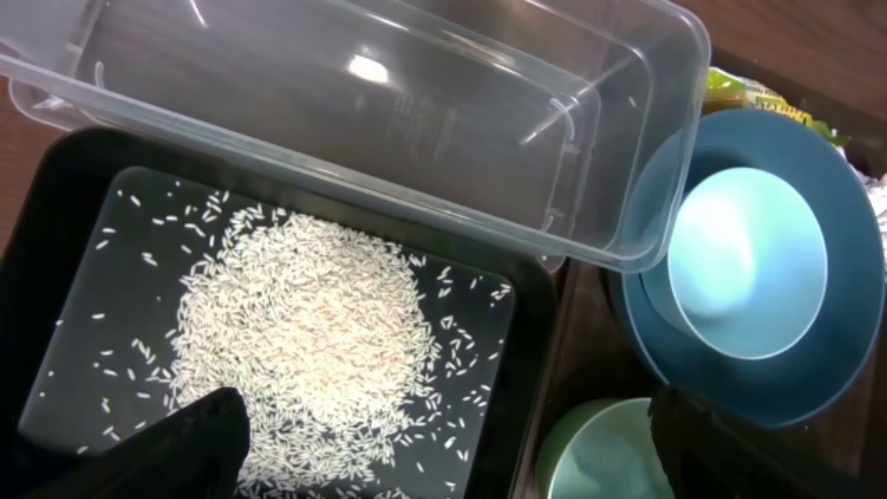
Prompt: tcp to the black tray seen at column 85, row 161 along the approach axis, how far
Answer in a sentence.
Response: The gripper's remaining advance to be level with the black tray seen at column 85, row 161 is 159mm.

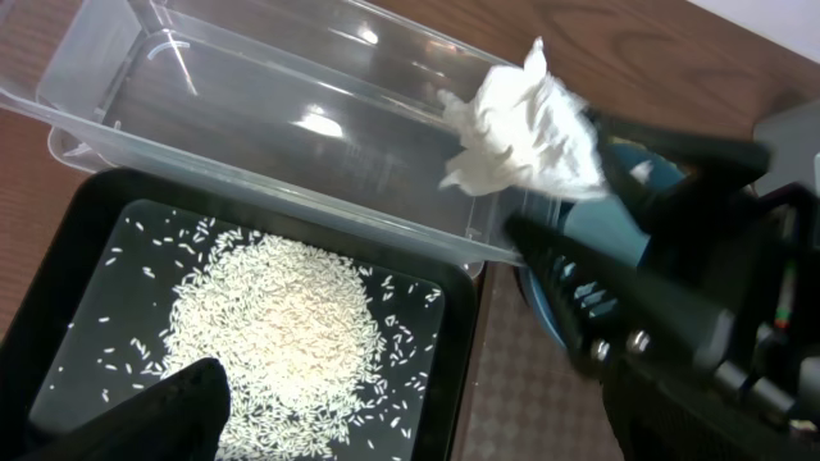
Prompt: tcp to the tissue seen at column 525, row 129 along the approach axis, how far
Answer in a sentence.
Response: The gripper's remaining advance to be level with the tissue seen at column 525, row 129 is 131mm.

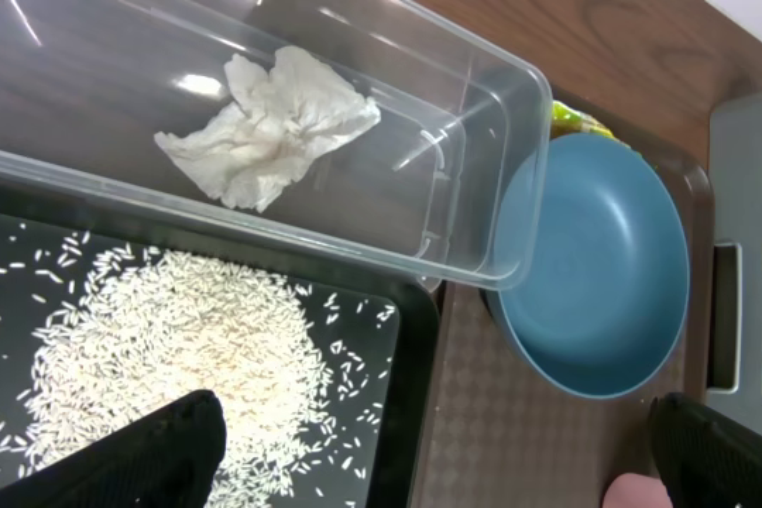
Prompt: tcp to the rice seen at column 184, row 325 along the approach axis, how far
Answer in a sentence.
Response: The gripper's remaining advance to be level with the rice seen at column 184, row 325 is 143mm.

